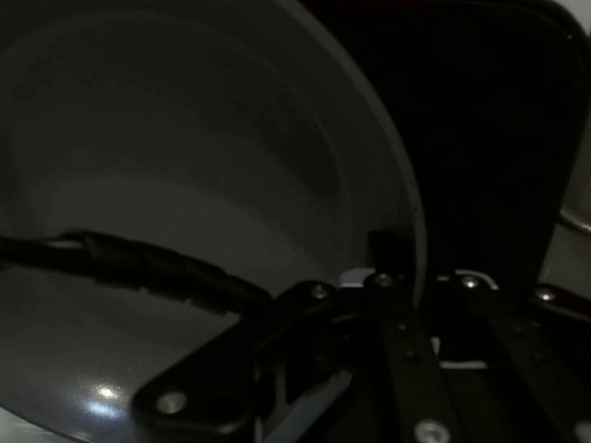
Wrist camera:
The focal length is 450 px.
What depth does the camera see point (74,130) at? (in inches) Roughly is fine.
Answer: approx. 8 inches
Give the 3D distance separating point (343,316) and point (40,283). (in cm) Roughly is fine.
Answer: approx. 17 centimetres
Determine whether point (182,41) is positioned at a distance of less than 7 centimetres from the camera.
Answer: no
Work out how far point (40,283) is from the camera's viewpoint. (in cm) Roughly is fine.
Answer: approx. 22 centimetres
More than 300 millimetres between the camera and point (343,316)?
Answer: no
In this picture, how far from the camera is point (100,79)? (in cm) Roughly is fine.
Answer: approx. 18 centimetres
